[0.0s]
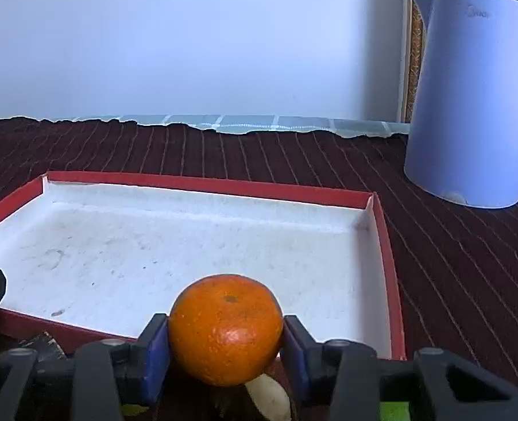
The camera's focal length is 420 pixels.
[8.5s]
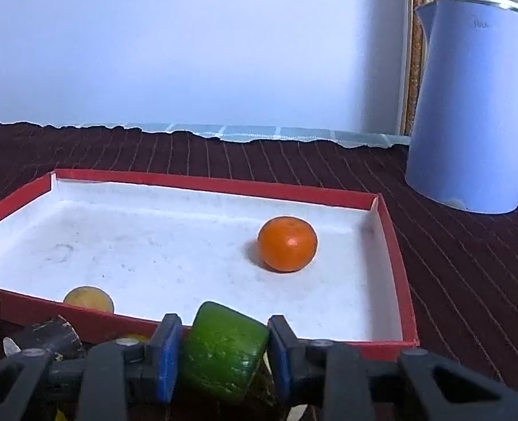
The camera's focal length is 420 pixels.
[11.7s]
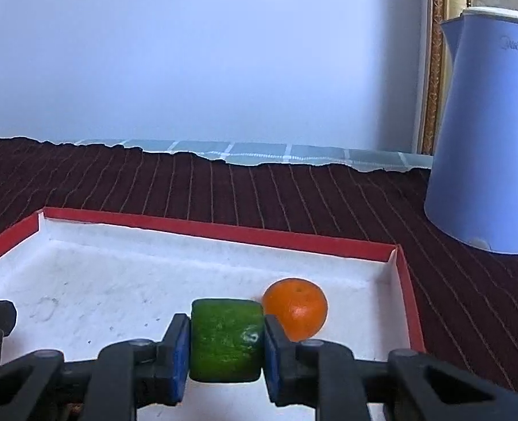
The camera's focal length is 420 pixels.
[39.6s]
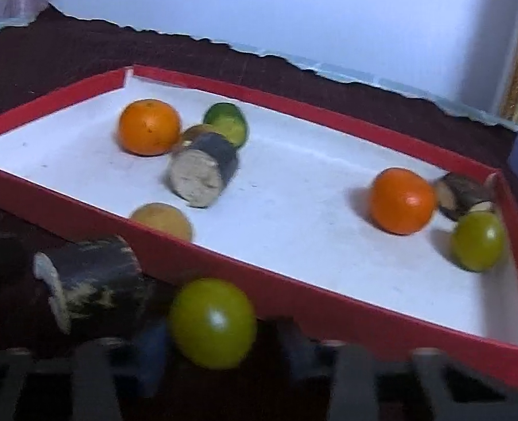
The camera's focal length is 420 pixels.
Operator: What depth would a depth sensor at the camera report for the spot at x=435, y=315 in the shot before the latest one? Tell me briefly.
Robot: Looks like 286 mm.
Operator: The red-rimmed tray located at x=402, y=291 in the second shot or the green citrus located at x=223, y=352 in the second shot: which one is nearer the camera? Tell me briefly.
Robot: That would be the green citrus.
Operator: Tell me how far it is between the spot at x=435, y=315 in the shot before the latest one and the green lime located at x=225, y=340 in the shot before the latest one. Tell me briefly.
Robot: Approximately 218 mm.
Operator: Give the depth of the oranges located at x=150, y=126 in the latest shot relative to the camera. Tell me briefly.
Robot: It's roughly 263 mm from the lens.
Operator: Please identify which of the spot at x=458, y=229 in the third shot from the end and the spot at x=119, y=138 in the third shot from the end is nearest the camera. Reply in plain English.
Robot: The spot at x=458, y=229 in the third shot from the end.
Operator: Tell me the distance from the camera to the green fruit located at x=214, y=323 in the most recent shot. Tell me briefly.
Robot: 123 mm from the camera.
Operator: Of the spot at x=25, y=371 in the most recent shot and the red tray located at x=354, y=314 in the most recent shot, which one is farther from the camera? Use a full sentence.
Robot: It would be the red tray located at x=354, y=314 in the most recent shot.
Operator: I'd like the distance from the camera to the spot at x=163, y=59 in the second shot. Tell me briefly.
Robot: That's 908 mm.
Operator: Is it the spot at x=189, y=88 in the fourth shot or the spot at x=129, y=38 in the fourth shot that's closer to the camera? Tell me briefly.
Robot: Closer: the spot at x=189, y=88 in the fourth shot
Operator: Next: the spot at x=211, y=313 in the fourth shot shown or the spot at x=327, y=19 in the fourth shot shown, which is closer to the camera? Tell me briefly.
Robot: It's the spot at x=211, y=313 in the fourth shot shown.
